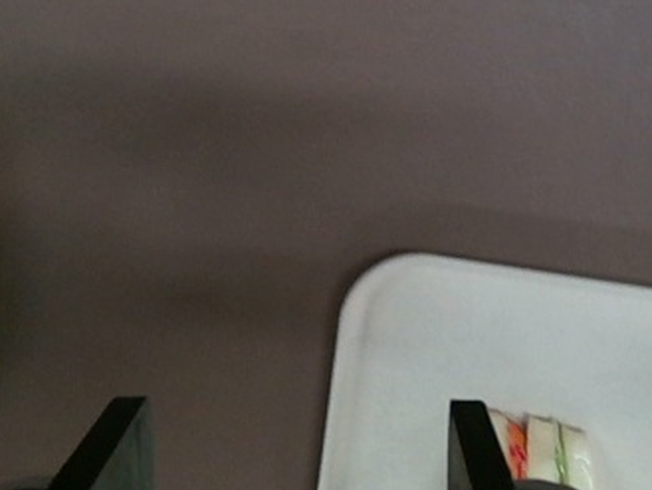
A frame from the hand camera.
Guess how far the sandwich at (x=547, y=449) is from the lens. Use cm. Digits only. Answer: 33.2
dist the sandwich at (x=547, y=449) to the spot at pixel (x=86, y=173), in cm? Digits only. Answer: 23.1
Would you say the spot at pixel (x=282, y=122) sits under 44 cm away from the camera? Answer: Yes.
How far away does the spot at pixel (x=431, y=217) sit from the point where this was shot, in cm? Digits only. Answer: 32.0
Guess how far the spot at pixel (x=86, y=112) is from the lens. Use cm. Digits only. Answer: 32.7
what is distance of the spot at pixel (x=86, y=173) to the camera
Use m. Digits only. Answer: 0.335
